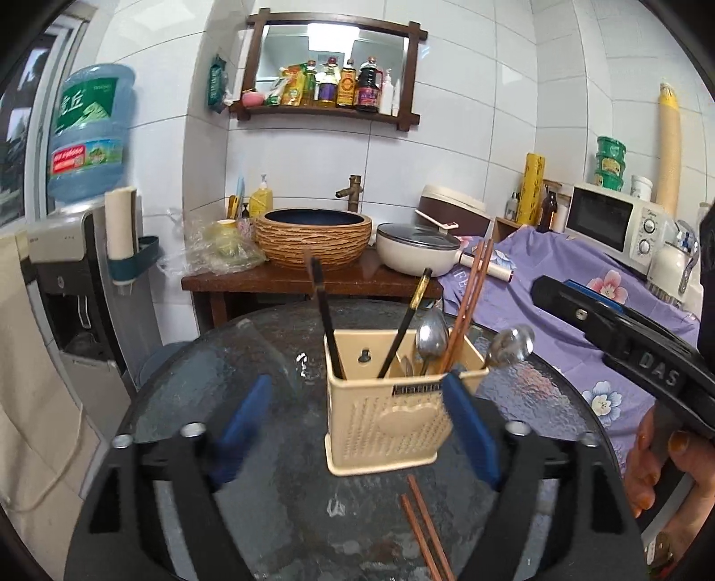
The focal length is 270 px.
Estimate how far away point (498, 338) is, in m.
0.226
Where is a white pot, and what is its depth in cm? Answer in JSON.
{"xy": [418, 253], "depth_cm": 77.8}
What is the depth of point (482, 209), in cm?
102.6
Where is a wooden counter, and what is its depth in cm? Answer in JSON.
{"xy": [268, 282], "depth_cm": 73.1}
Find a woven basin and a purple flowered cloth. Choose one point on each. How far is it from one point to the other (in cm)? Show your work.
Woven basin: pixel (313, 244), depth ≈ 73.8 cm
Purple flowered cloth: pixel (553, 337), depth ≈ 67.9 cm
Gap across the image ≈ 76.7 cm
Depth gap = 73.8 - 67.9 = 5.9 cm
Distance = √(gap across the image² + depth gap²) = √(76.7² + 5.9²) = 76.9 cm
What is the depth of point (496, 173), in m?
1.127
